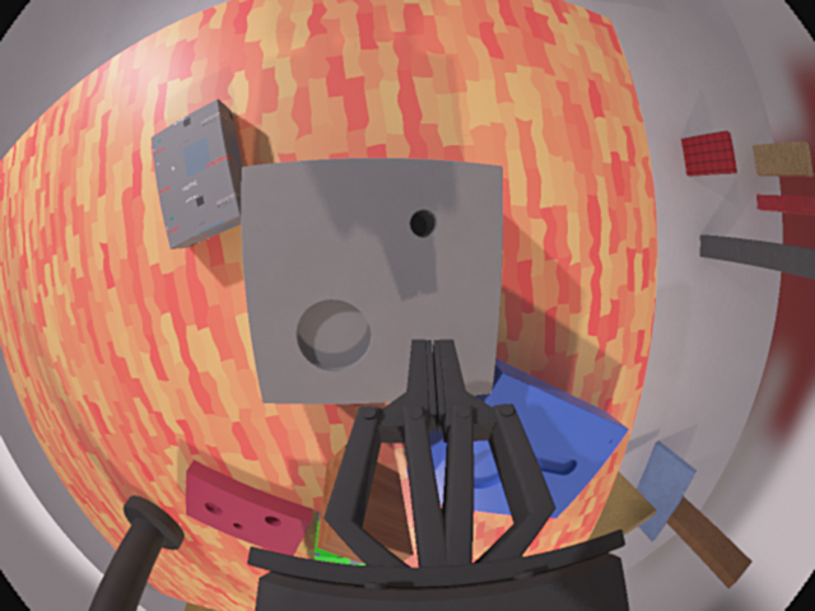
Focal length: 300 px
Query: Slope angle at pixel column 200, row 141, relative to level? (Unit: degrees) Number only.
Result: 0
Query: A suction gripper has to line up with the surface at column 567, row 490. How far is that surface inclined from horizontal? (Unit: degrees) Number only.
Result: 0
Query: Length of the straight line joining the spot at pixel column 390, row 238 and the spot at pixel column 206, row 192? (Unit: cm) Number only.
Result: 12
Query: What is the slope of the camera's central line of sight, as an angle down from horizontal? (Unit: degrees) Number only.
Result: 75
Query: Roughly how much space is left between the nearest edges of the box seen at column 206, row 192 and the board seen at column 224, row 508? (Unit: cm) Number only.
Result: 19
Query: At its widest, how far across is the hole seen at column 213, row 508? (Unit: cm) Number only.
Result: 2
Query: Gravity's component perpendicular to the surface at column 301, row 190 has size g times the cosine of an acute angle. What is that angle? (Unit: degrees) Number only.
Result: 0
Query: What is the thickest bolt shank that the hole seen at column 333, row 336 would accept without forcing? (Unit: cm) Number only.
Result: 4
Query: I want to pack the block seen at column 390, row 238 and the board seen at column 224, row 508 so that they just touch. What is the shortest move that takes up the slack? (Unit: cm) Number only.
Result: 14
